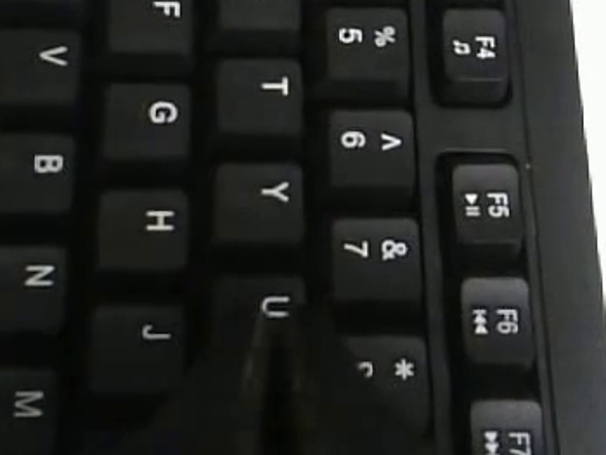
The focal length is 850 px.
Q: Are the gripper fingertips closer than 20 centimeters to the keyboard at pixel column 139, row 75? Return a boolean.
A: true
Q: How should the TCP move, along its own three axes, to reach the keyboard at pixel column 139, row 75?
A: 2.3 centimeters to the left; 3.8 centimeters up; 4.4 centimeters forward
